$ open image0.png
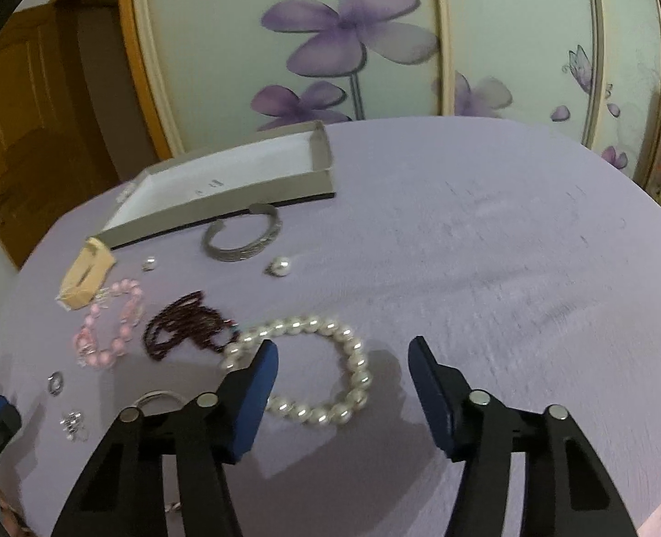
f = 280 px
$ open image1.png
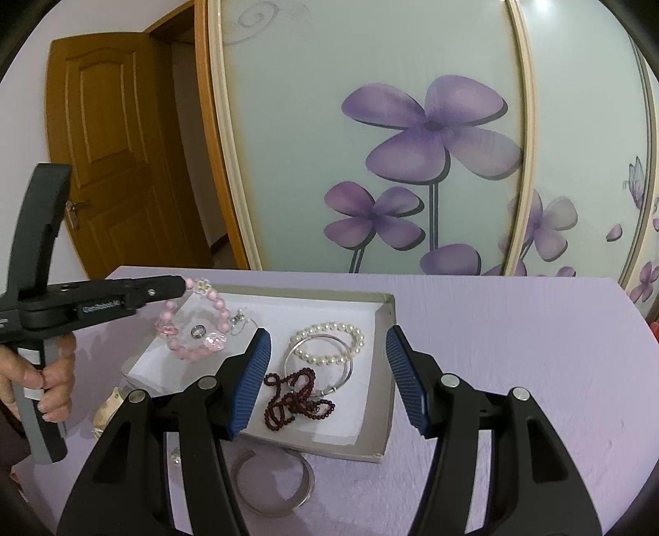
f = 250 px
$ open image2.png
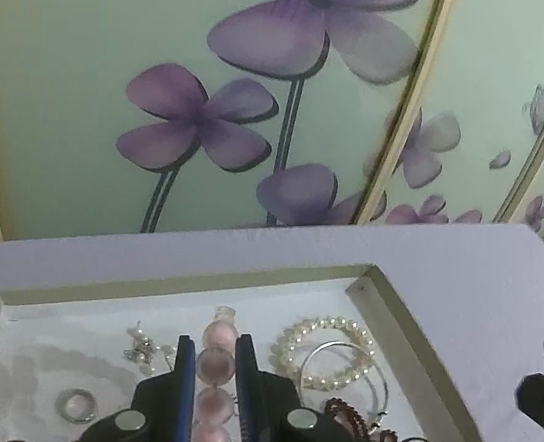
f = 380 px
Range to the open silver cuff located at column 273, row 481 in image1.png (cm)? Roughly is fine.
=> About 14 cm.
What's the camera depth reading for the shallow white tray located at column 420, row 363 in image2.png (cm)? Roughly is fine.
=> I'd estimate 26 cm.
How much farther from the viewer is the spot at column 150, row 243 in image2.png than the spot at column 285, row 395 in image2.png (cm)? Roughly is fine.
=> About 22 cm.
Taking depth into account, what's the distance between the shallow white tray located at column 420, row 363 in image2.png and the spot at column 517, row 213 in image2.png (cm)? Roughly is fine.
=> 139 cm or so.
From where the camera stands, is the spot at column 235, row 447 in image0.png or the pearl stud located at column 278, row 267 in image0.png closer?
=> Going with the spot at column 235, row 447 in image0.png.
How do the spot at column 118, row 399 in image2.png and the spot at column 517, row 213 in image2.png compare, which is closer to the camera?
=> The nearer one is the spot at column 118, row 399 in image2.png.
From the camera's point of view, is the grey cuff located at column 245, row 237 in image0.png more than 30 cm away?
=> No.
